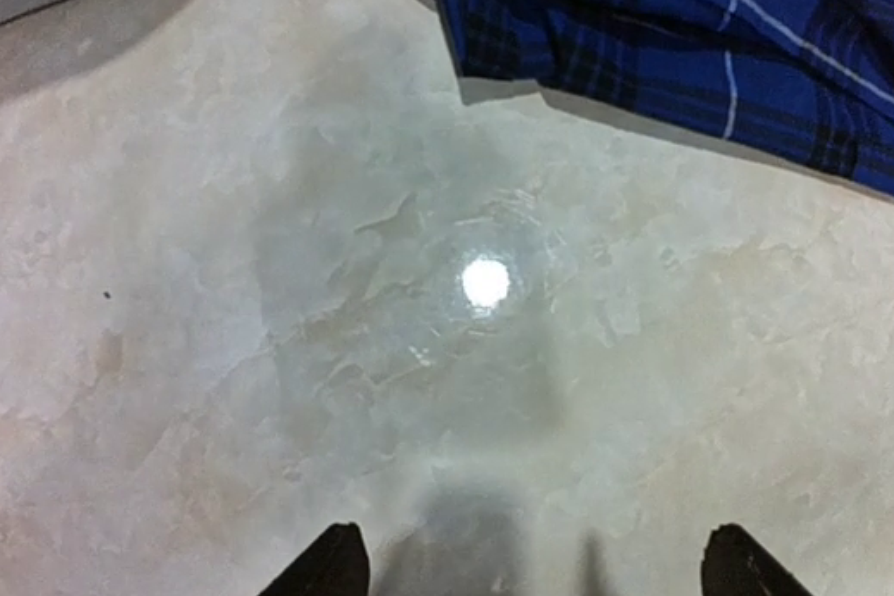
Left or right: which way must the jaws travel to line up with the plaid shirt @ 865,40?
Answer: right
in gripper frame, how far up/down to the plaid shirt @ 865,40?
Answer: up 8.1cm
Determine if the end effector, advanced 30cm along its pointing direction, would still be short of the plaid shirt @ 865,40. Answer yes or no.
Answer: no
